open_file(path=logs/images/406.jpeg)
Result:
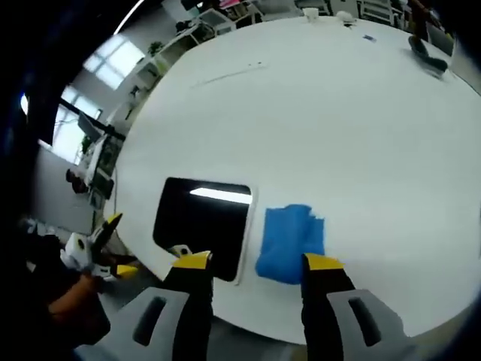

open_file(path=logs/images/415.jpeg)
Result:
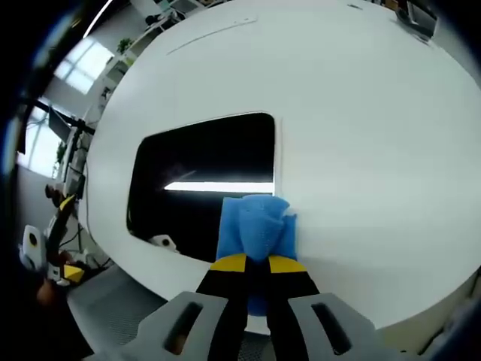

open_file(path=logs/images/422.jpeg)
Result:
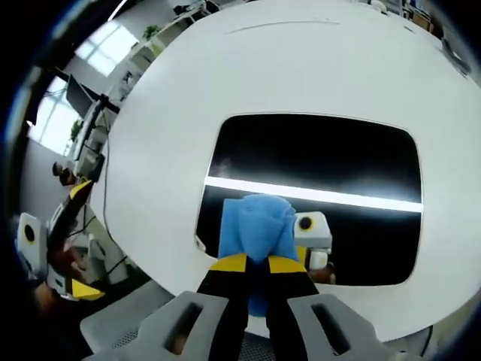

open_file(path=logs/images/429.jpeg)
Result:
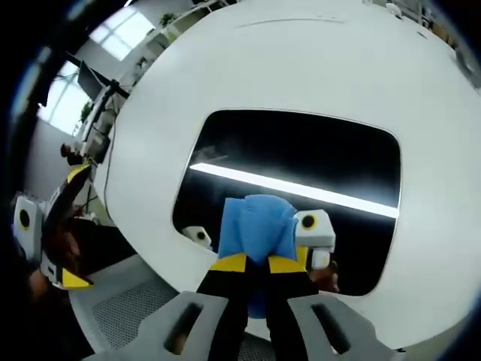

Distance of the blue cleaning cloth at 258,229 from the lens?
0.102 metres
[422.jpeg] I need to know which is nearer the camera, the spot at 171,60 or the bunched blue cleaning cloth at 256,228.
the bunched blue cleaning cloth at 256,228
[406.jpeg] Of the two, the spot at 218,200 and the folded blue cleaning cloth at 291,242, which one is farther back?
the spot at 218,200
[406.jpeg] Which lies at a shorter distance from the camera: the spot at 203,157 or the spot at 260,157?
the spot at 260,157
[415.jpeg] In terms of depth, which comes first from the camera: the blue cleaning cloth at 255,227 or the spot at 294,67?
the blue cleaning cloth at 255,227
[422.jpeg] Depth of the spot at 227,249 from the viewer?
0.111 metres
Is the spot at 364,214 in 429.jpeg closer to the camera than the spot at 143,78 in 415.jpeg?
yes
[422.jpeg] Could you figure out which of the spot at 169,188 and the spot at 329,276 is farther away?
the spot at 169,188
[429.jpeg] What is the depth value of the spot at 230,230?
0.118 metres
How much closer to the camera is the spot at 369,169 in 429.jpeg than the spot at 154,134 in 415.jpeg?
0.099 metres
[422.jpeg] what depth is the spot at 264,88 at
0.181 metres
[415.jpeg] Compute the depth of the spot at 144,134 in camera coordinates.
0.232 metres
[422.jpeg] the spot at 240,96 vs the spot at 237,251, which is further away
the spot at 240,96
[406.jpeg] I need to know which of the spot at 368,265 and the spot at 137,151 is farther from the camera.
the spot at 137,151
